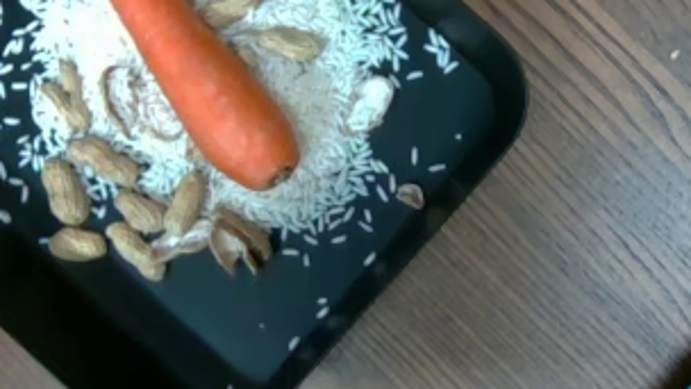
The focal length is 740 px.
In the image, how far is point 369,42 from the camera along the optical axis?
0.875ft

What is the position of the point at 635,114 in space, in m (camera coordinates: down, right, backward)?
(-0.028, 0.104, -0.256)

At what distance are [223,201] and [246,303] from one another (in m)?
0.04

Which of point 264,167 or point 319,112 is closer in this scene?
point 264,167

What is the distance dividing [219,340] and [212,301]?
0.62 inches

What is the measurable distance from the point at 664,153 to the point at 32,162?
0.778ft

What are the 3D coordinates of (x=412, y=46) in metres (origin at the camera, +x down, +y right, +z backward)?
(-0.053, 0.025, -0.265)

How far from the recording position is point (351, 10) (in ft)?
0.88

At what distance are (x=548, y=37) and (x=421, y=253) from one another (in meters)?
0.09

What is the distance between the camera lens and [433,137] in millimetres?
267

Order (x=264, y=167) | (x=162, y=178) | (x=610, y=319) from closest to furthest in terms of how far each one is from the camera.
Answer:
(x=264, y=167) < (x=610, y=319) < (x=162, y=178)

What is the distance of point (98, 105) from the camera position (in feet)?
0.94

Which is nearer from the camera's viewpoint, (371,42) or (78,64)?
(371,42)

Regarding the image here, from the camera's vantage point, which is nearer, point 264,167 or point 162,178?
point 264,167

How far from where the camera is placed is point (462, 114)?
266 millimetres

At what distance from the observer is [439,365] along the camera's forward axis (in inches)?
10.88

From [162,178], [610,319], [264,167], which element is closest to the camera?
[264,167]

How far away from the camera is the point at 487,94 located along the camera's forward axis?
264 millimetres

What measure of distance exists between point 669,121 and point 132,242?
0.664ft

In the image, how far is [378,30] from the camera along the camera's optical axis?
26.6 cm

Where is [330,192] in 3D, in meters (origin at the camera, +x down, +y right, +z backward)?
(-0.001, -0.005, -0.273)

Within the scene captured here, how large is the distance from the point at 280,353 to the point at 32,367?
104 mm

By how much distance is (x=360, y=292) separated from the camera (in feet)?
0.91
